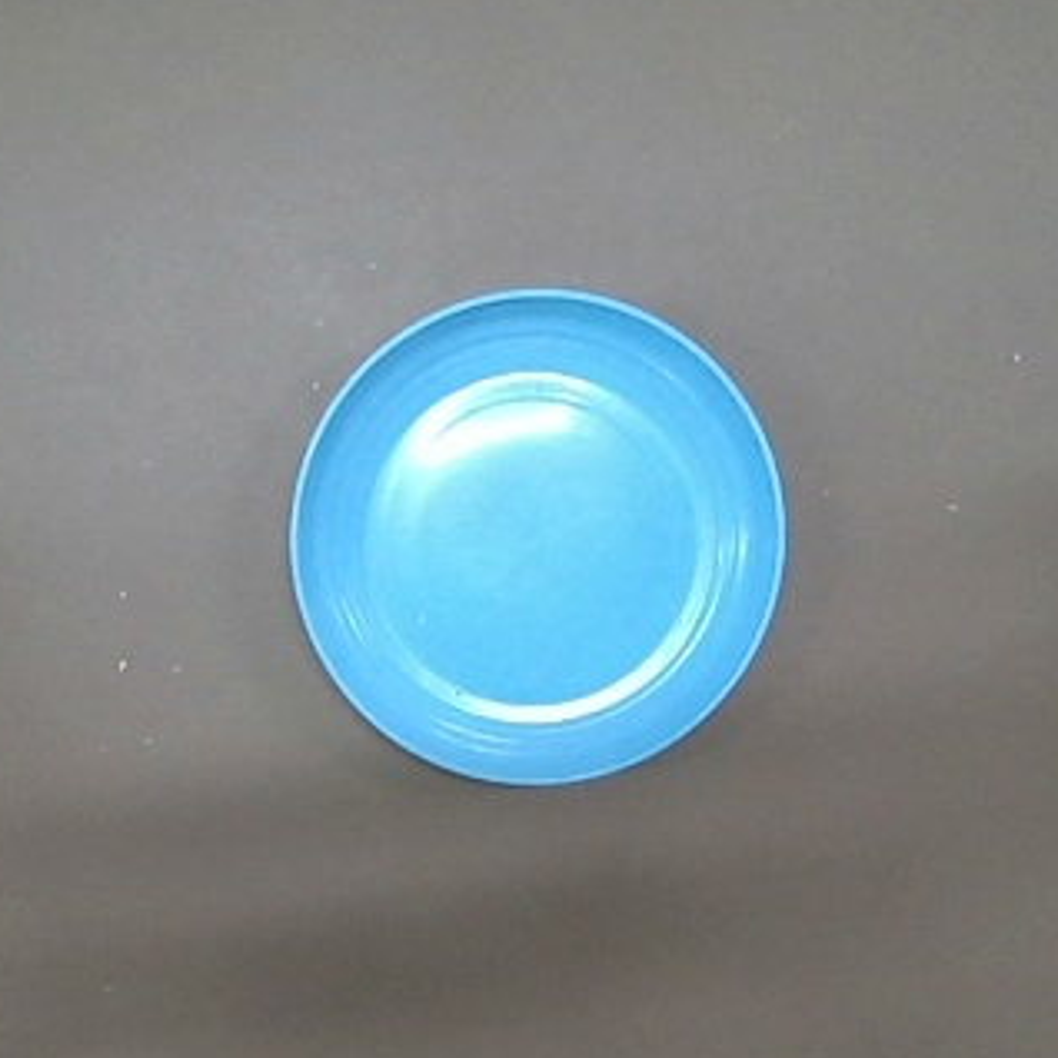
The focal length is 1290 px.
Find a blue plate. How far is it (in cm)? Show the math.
Pixel: (533, 543)
Edges: (291, 537), (783, 537)
Apparent size = 783 - 291 = 492 px
True size ≈ 19.9 cm
Depth = focal length * true size / apparent size = 1290 * 19.9 / 492 = 52.2 cm
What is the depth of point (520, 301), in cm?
51.1
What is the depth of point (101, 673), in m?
0.547
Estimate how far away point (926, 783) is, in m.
0.554
